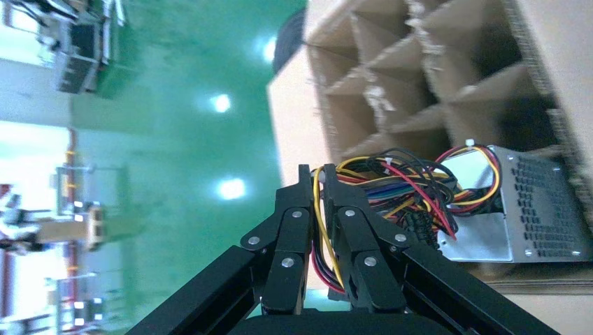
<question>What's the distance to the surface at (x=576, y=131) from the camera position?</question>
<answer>10.5 in</answer>
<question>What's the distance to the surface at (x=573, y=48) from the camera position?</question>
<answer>10.6 in</answer>
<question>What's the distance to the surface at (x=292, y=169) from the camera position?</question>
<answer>21.5 in</answer>
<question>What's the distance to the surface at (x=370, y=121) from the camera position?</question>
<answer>21.1 in</answer>
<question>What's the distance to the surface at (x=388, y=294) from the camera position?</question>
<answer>3.3 in</answer>
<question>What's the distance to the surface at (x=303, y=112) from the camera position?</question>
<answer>20.7 in</answer>
